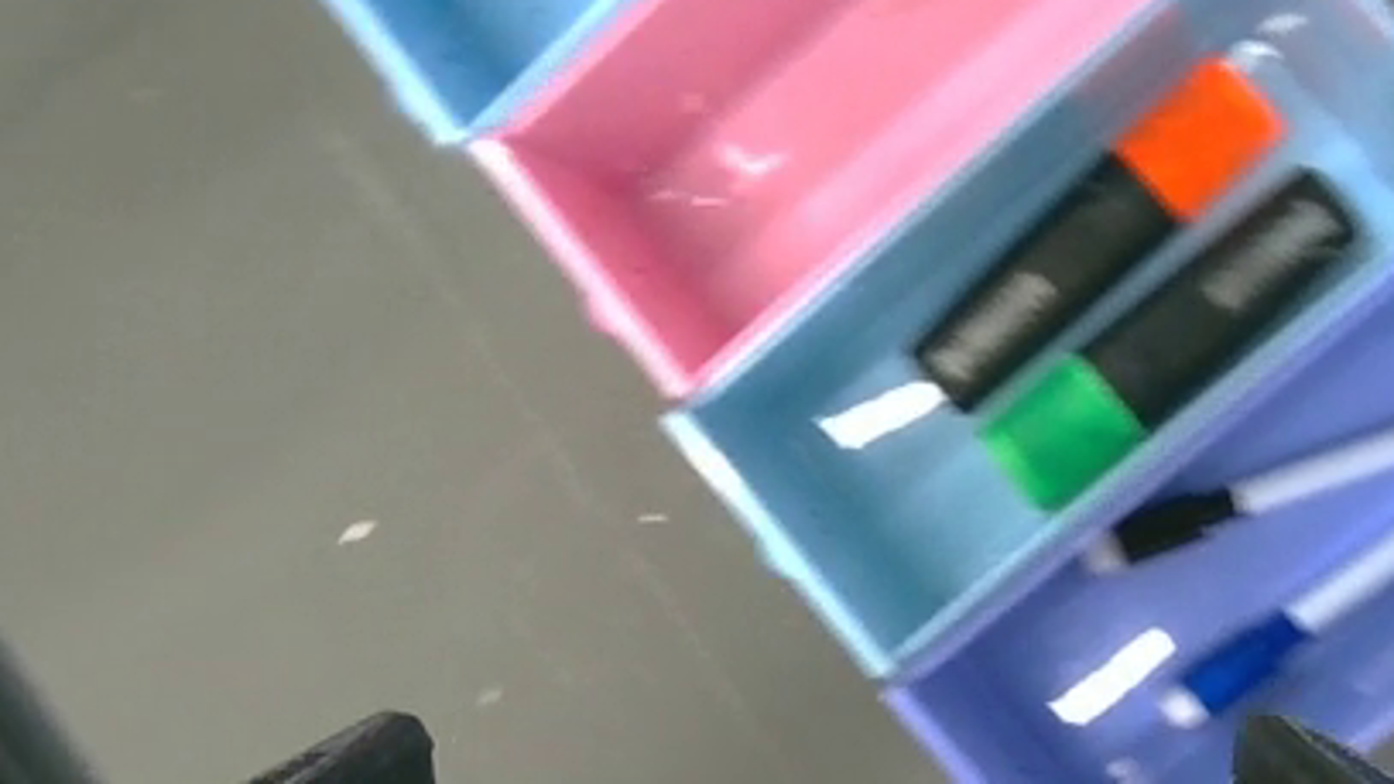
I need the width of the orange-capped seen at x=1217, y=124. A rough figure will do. about 3 centimeters
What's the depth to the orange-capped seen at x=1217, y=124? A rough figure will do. about 32 centimeters
